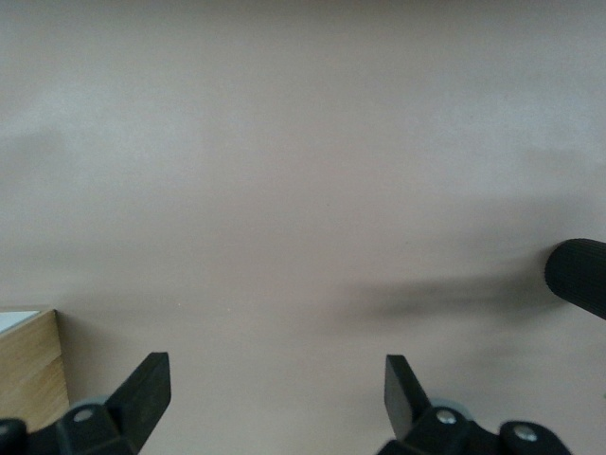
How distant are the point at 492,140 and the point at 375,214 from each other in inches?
7.89

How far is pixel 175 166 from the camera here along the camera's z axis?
53.7cm

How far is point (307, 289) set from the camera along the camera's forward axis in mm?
567

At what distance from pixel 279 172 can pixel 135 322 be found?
32.9 cm

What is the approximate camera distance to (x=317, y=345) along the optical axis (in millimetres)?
581

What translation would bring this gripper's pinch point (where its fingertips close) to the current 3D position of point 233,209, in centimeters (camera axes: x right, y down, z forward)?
(-9.6, -9.0, 38.3)

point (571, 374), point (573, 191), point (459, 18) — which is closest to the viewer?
point (459, 18)

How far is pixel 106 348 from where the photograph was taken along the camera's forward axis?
0.583m

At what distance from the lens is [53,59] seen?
51.3 centimetres

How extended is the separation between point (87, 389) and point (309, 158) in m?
0.518

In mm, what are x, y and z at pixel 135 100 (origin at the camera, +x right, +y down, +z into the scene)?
(-243, -185, 522)

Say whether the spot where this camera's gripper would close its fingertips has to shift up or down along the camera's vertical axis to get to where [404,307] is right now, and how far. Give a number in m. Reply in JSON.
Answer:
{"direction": "down", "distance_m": 0.063}

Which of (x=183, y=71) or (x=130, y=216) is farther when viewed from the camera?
(x=130, y=216)

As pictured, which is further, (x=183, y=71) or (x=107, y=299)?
(x=107, y=299)

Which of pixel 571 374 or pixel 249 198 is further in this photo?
pixel 571 374

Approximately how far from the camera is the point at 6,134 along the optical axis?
52.9 centimetres

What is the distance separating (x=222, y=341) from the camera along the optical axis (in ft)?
1.906

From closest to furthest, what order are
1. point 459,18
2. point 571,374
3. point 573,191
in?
point 459,18, point 573,191, point 571,374

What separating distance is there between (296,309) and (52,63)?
501 mm

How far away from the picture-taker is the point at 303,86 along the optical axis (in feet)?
1.703

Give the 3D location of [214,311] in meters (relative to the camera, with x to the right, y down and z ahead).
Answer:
(-0.142, 0.129, 0.573)

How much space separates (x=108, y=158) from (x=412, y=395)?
0.551 meters

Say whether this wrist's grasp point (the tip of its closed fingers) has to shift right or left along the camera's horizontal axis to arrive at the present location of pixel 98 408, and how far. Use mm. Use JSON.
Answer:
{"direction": "left", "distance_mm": 60}

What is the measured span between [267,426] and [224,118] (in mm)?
496

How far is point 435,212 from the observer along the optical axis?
0.547m

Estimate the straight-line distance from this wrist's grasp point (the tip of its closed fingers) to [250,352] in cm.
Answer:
44.8

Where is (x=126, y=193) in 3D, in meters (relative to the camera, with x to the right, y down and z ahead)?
(-0.267, -0.052, 0.543)
